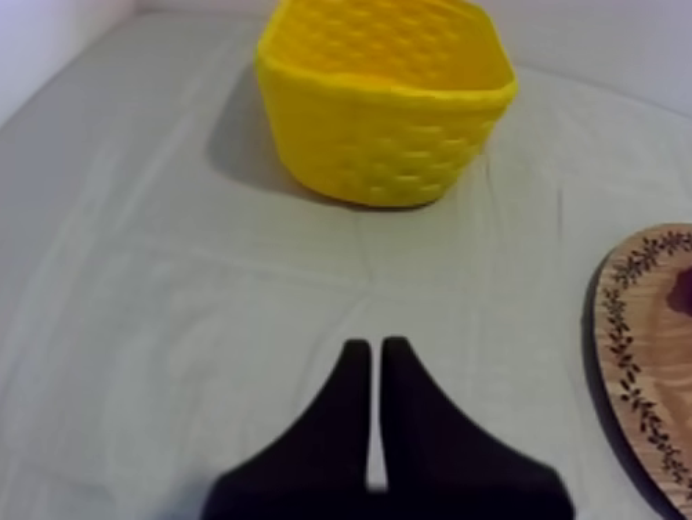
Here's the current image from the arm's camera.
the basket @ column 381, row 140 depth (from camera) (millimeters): 359
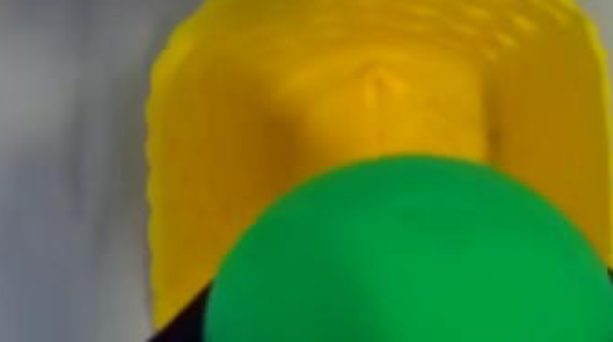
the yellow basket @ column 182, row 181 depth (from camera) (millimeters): 297
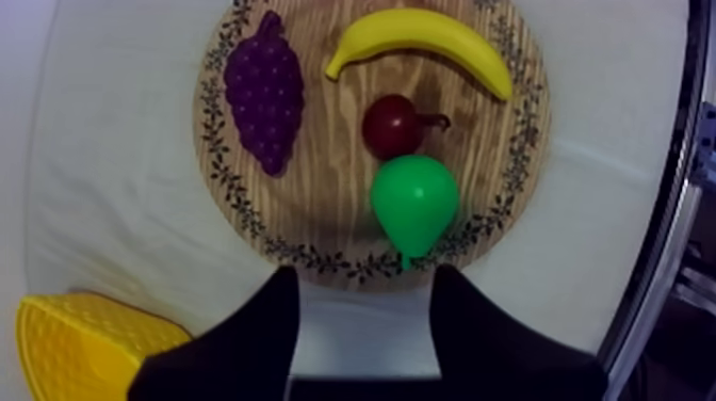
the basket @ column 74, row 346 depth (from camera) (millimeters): 424
